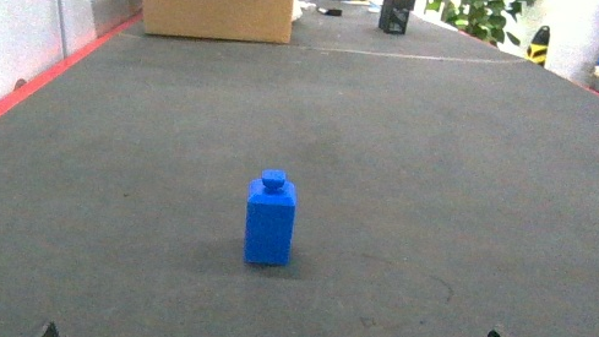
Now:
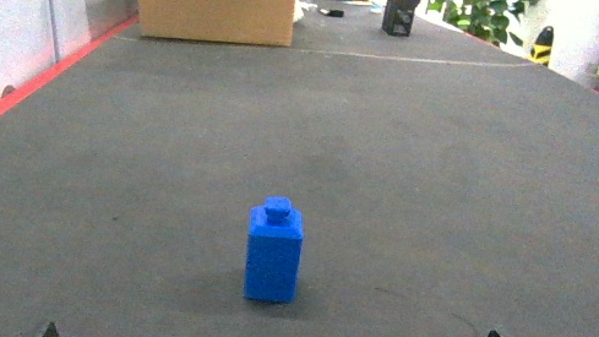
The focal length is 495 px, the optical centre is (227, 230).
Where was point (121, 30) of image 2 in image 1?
[126, 27]
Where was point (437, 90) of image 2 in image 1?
[429, 84]
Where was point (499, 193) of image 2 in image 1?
[481, 175]
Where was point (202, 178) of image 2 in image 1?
[205, 161]
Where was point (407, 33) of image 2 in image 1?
[403, 31]
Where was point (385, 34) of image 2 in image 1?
[381, 32]
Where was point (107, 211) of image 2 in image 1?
[117, 189]
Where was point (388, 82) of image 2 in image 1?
[383, 77]
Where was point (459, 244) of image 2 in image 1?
[441, 218]
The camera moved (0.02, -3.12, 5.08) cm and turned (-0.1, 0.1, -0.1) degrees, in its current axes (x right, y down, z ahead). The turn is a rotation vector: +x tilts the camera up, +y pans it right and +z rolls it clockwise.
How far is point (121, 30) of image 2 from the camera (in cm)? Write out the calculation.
Same point in image 1: (126, 27)
Lens distortion: small
With the camera's turn undone = (126, 27) rotated by (0.1, -0.1, 0.1) degrees = (125, 26)
Disparity in x = 125 - 121 = 4 px, too small to triangulate
Depth: about 159.4 cm
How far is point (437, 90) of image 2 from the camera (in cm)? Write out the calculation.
Same point in image 1: (429, 84)
Lens distortion: small
With the camera's turn undone = (429, 84) rotated by (0.1, -0.1, 0.1) degrees = (428, 84)
Disparity in x = 428 - 437 = -9 px, too small to triangulate
Depth: about 114.8 cm
